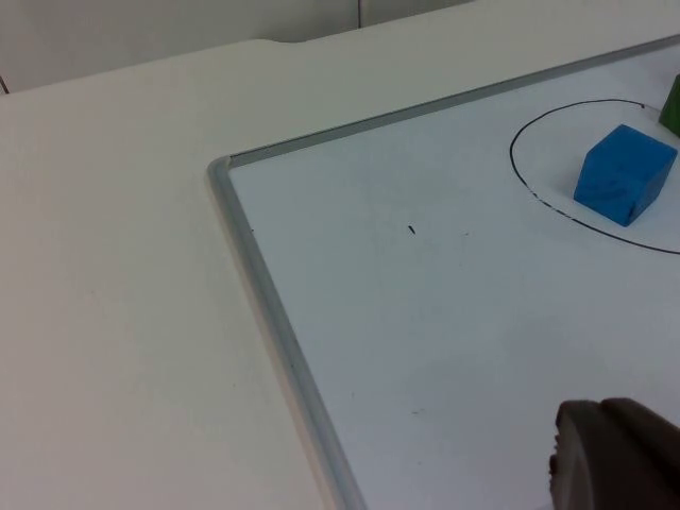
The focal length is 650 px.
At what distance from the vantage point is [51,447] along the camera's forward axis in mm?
410

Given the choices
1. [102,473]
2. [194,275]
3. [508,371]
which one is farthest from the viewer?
[194,275]

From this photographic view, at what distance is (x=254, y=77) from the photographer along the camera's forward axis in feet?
2.250

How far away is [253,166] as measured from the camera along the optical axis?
1.924 ft

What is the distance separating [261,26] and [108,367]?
1.509 feet

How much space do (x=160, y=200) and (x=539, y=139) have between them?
34.2cm

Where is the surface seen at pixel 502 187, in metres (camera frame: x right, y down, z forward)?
(0.134, -0.067, 0.557)

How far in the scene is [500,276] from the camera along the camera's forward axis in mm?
492

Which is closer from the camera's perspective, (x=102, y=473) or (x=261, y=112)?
(x=102, y=473)

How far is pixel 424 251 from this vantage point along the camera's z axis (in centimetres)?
51.1

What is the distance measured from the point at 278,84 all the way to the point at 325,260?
10.01 inches

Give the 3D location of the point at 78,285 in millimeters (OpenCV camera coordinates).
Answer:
(-202, 14, 499)

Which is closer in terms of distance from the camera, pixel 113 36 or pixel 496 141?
pixel 496 141

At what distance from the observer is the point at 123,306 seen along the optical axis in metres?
0.485

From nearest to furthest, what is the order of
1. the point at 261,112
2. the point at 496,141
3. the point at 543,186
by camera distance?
the point at 543,186, the point at 496,141, the point at 261,112

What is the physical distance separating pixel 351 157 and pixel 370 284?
150mm

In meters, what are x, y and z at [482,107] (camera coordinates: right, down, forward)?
(0.134, -0.153, 0.633)

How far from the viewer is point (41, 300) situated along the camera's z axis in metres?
0.490

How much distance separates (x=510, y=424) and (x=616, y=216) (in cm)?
21.0

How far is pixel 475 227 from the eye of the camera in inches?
20.73

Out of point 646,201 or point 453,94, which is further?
point 453,94

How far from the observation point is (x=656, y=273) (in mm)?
490

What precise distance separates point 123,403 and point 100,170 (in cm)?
24.8
